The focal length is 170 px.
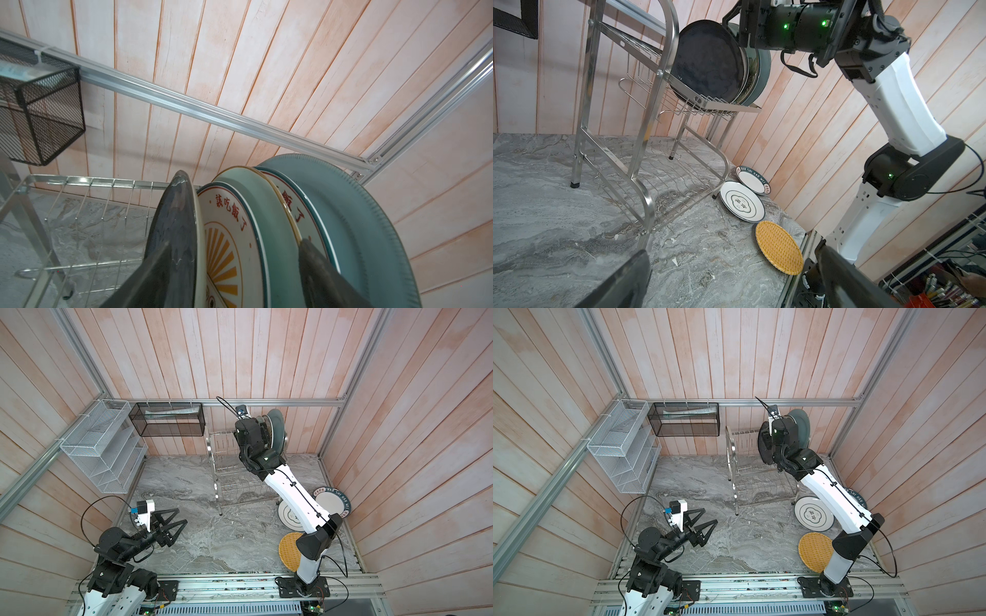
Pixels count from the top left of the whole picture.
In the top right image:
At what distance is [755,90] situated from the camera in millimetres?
418

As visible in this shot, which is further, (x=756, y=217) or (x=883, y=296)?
(x=756, y=217)

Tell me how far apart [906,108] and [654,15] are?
0.69 metres

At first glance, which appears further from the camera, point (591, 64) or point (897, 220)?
point (897, 220)

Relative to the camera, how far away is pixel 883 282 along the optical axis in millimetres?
660

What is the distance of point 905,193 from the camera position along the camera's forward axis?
1.079 ft

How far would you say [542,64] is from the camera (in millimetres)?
428

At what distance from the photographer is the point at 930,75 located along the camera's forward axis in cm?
58.1

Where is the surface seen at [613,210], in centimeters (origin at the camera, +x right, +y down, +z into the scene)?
(-28.2, 11.4, 40.5)

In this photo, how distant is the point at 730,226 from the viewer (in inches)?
21.59

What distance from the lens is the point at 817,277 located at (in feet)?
1.57

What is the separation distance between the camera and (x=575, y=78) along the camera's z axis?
19.19 inches

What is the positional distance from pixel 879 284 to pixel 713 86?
35.61 inches

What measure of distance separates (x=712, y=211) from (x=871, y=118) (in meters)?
0.69

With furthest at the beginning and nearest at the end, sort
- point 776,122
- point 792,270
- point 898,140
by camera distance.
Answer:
point 776,122 > point 792,270 > point 898,140

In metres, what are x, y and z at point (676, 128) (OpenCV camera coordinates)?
(-0.291, -0.143, 0.857)

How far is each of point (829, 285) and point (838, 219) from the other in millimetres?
808

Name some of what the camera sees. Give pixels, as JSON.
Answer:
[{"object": "shiny steel wire dish rack", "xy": [659, 72]}, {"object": "dark band", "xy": [753, 179]}]
